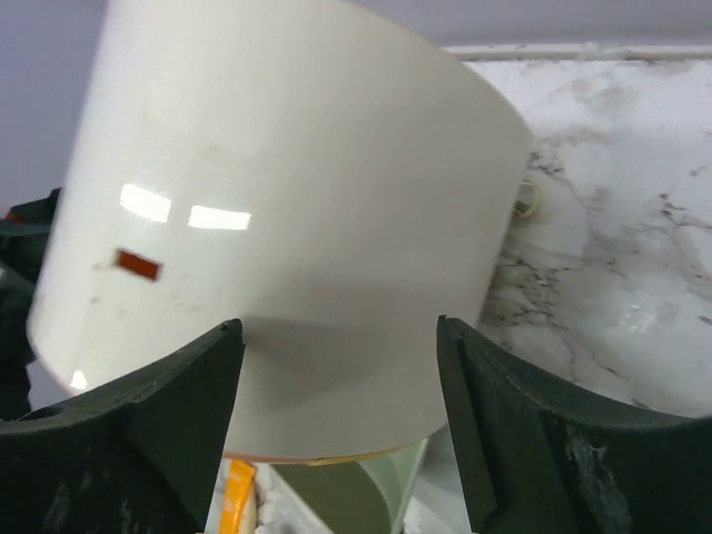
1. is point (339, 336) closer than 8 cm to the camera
no
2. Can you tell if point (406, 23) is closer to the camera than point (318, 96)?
no
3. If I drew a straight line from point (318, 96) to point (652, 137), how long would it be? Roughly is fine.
23 cm
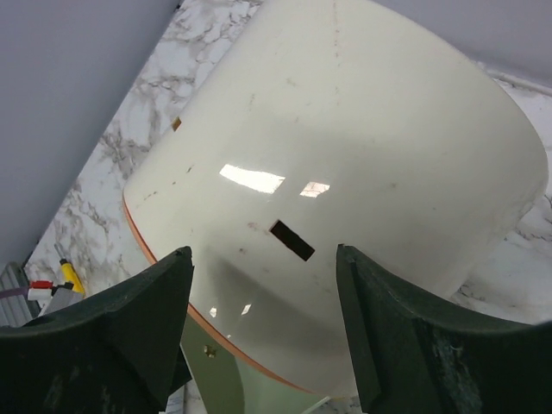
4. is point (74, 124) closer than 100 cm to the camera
yes
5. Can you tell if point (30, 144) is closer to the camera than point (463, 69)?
no
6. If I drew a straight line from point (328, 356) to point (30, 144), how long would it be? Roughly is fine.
75 cm
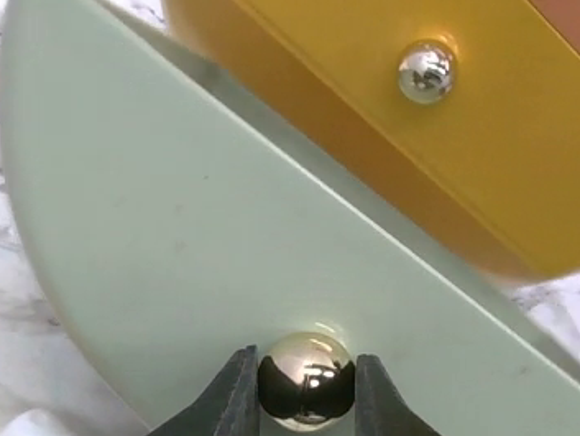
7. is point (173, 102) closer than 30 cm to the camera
yes
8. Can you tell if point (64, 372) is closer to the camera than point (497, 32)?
no
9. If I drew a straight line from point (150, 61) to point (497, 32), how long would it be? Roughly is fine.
12 cm
